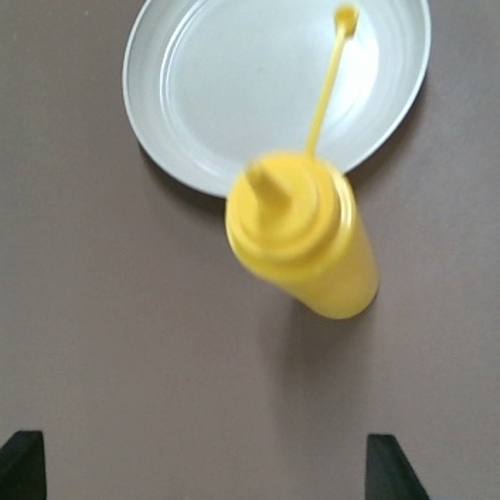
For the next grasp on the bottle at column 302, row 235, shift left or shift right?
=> right
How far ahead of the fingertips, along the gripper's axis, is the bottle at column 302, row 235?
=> 2.7 cm
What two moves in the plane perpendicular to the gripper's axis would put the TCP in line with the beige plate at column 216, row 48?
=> 0.9 cm left, 17.1 cm up
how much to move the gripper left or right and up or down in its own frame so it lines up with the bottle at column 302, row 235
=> 3.0 cm right, 6.1 cm up
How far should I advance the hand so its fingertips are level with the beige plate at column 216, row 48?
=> 23.6 cm
